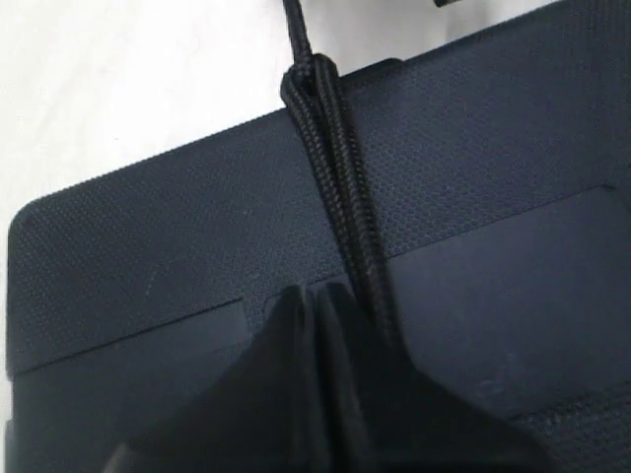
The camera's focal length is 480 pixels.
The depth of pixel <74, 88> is 27 centimetres.
